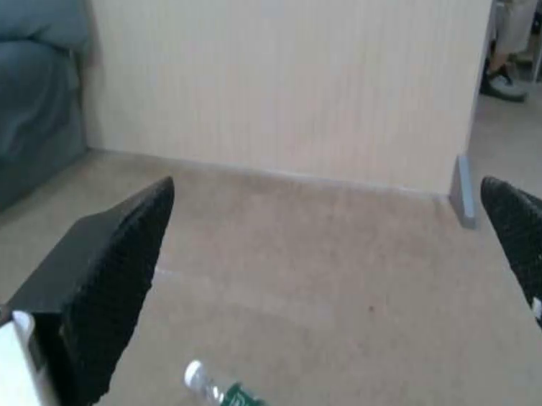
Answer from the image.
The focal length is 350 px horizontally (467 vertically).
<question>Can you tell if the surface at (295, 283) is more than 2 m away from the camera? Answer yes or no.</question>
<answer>No.</answer>
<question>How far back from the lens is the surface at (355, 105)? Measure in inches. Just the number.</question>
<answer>38.7</answer>
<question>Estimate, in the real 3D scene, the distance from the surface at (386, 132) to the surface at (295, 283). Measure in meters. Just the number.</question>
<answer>0.462</answer>
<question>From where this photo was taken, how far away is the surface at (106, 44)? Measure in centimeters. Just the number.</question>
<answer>110.6</answer>
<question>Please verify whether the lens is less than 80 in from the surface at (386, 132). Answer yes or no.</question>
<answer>Yes.</answer>
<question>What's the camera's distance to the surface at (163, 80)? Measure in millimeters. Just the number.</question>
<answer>1104</answer>
